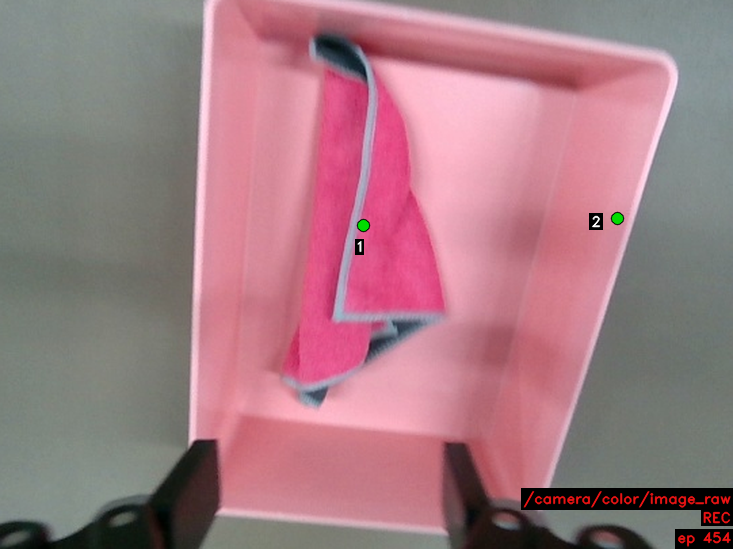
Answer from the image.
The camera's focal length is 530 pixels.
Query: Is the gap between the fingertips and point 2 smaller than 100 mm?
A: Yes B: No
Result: B
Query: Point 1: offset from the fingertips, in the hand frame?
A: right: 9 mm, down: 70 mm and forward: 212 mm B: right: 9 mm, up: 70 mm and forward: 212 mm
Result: B
